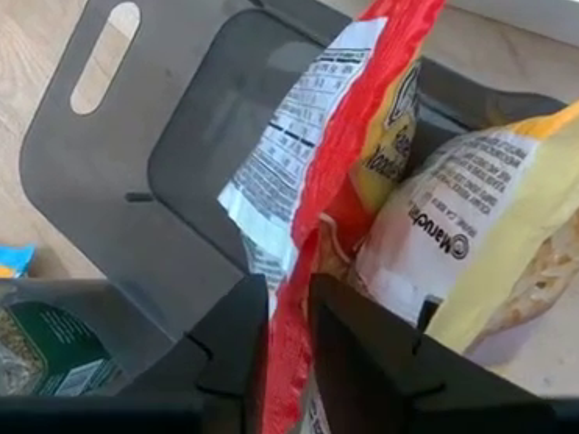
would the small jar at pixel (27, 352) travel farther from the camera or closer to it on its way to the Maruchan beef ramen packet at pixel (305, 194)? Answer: closer
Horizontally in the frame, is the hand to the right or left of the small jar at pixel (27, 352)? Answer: right
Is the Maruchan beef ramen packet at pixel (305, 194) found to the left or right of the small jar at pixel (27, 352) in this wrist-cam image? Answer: right
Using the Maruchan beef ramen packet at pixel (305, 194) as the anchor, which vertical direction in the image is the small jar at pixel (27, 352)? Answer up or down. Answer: down
